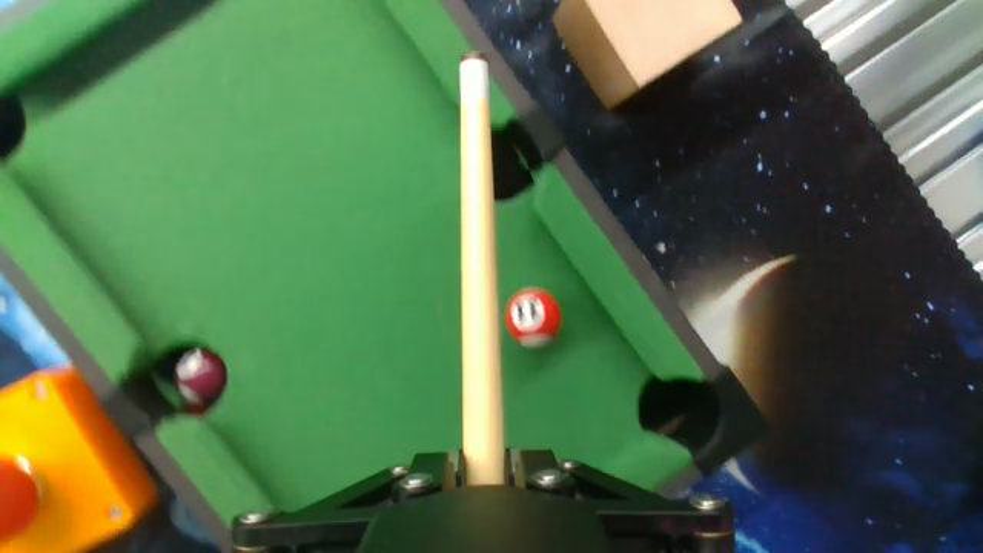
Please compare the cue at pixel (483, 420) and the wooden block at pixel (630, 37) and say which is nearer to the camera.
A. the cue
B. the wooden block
A. the cue
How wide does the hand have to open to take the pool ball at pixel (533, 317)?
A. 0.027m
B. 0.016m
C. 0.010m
A. 0.027m
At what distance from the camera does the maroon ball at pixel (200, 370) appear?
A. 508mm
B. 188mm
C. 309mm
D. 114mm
C. 309mm
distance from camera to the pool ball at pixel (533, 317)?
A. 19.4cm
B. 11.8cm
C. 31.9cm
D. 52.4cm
C. 31.9cm
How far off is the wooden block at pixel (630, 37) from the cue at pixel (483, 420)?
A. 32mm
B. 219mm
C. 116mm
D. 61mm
B. 219mm
